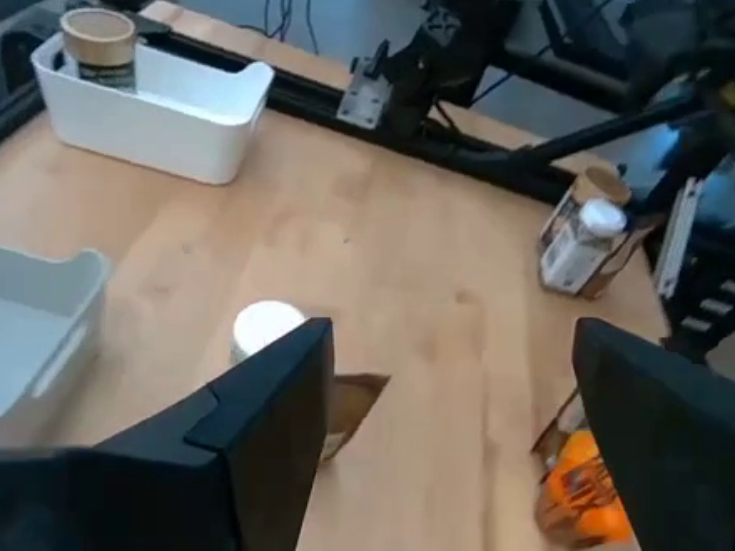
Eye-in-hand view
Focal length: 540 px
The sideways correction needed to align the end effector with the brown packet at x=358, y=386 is 3.6 centimeters to the left.
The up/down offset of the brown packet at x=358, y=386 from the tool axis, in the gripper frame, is 12.3 centimeters down.
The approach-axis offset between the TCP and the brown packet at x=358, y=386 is 17.3 centimeters.
